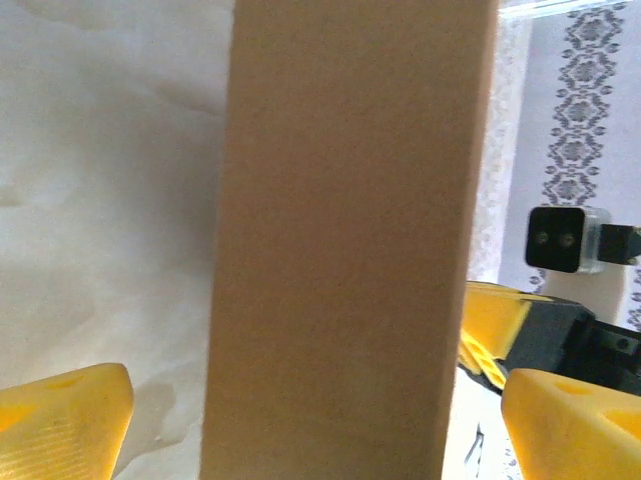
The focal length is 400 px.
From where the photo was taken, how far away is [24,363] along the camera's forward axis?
9.5cm

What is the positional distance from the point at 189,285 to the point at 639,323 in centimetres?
67.1

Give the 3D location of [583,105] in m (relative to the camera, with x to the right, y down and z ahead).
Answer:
(0.412, -0.211, 0.595)

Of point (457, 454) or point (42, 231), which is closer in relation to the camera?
point (42, 231)

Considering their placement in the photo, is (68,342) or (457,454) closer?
(68,342)

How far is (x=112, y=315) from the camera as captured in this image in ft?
0.37

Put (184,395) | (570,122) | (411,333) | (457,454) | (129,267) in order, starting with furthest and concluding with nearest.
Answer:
(570,122), (457,454), (184,395), (129,267), (411,333)

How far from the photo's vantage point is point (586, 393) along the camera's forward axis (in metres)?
0.08

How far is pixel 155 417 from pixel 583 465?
0.12m

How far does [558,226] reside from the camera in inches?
9.66

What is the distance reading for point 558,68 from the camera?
0.61 metres

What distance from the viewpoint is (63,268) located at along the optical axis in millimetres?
100

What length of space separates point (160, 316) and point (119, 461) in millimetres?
45

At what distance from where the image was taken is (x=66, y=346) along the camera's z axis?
0.10m

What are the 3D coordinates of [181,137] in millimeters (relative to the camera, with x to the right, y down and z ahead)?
(-41, -33, 123)

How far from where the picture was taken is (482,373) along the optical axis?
23.4 centimetres

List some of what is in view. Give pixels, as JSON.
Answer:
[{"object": "cardboard panel", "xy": [341, 250]}]

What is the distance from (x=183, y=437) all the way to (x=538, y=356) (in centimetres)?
17.4
